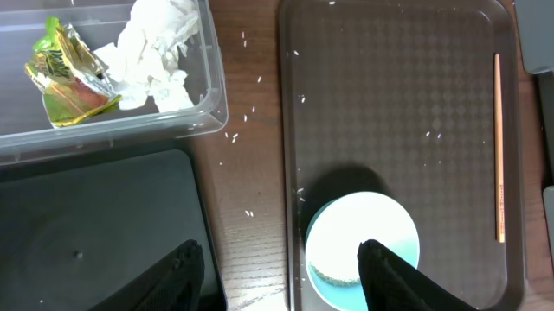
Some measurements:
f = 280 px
- Which gripper-frame move puts the fingers right at the black tray at column 387, row 61, in millimetres? A rough figure will do. Leave out the unit. Positive means right and down and forward.
= [+128, -26, +278]
- sideways move needed to align with the chopstick, in millimetres? A rough figure will do. Leave out the unit. Positive means right.
= +281
- does the gripper need to shift right to line up with the snack wrapper at column 64, row 69
= no
- gripper pushed 600 millimetres where it points... still short of the chopstick?
= no
- In the image, to point at the snack wrapper at column 64, row 69, up or down for the end effector?
= up
- What forward distance along the approach axis separates the fingertips from the snack wrapper at column 64, row 69, in millimetres? A rough figure will do. Leave out the unit.
= 182
